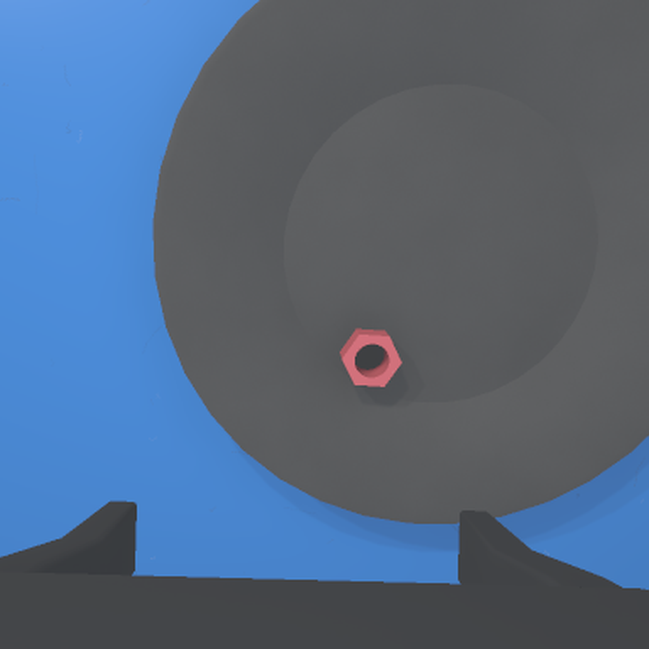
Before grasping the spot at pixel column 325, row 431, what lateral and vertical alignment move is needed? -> right 1.0 cm, then up 1.8 cm
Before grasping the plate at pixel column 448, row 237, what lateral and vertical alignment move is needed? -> right 5.5 cm, then up 9.1 cm
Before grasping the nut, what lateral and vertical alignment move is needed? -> right 3.0 cm, then up 4.0 cm
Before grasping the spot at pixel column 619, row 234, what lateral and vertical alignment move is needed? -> right 11.8 cm, then up 9.2 cm
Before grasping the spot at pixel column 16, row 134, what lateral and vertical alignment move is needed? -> left 10.2 cm, then up 12.7 cm
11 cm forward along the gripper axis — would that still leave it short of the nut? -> no
